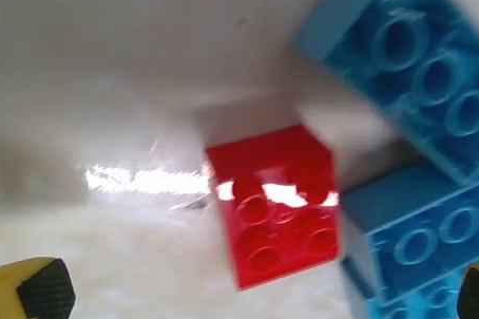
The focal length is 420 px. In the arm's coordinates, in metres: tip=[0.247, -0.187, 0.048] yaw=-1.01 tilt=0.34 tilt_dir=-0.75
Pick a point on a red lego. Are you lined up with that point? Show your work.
Red lego: at (272, 181)
Where the gripper would land: (243, 241)
Offset right in the image ~ 0.008 m
Offset up in the image ~ 0.015 m
Image right, in the arm's axes = (cos(yaw), sin(yaw)) = (cos(-1.01), sin(-1.01)) = (0.532, -0.847)
Image up, in the arm's axes = (-sin(yaw), cos(yaw)) = (0.847, 0.532)
Move = offset right * image right + offset up * image up = 0.008 * (0.532, -0.847) + 0.015 * (0.847, 0.532) = (0.017, 0.001) m
Goal = tip + move = (0.247, -0.187) + (0.017, 0.001) = (0.264, -0.186) m
Length of the move = sqrt(0.017**2 + 0.001**2) = 0.017 m
Lined up (within 0.02 m)? 0.017 < 0.02, so yes
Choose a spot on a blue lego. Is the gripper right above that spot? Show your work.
Blue lego: at (387, 31)
Where the gripper would land: (243, 241)
Offset right in the image ~ 0.037 m
Offset up in the image ~ 0.052 m
Image right, in the arm's axes = (cos(yaw), sin(yaw)) = (cos(-1.01), sin(-1.01)) = (0.532, -0.847)
Image up, in the arm's axes = (-sin(yaw), cos(yaw)) = (0.847, 0.532)
Move = offset right * image right + offset up * image up = 0.037 * (0.532, -0.847) + 0.052 * (0.847, 0.532) = (0.064, -0.004) m
Goal = tip + move = (0.247, -0.187) + (0.064, -0.004) = (0.311, -0.191) m
Length of the move = sqrt(0.064**2 + (-0.004)**2) = 0.064 m
Lined up (within 0.02 m)? 0.064 >= 0.02, so no
